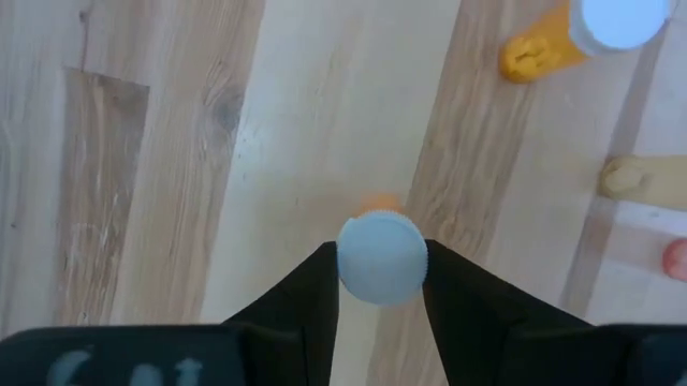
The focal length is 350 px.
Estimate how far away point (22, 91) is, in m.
0.16
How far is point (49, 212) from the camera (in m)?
0.17
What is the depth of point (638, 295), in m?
0.18
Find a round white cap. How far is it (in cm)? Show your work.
Pixel: (382, 258)
Opposite edges: (382, 211), (382, 305)
Size in pixels = 305 - 211 = 94 px
Real size: about 2.7 cm
Depth = focal length * real size / size in pixels = 350 * 2.7 / 94 = 10.1 cm
